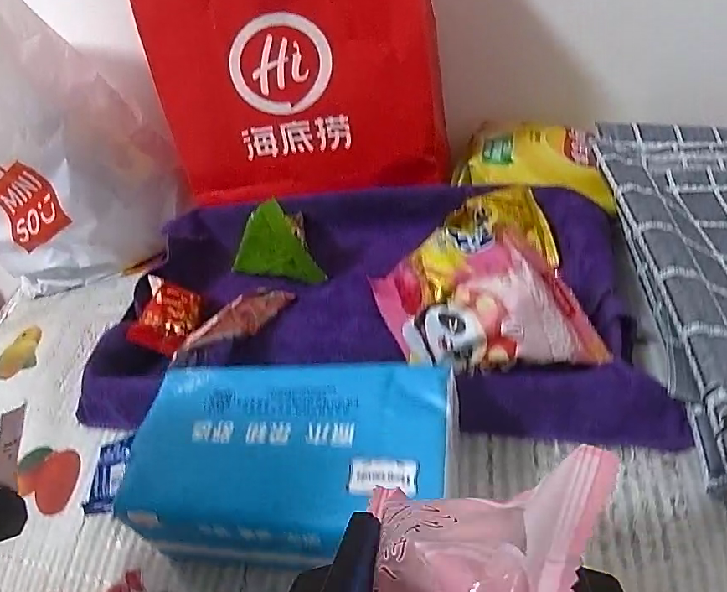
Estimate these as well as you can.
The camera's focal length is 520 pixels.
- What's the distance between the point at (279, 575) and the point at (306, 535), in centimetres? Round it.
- 6 centimetres
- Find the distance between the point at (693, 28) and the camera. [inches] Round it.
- 15 inches
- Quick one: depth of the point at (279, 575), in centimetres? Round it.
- 22 centimetres
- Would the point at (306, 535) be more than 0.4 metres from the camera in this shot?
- no
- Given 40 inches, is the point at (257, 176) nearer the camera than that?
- yes
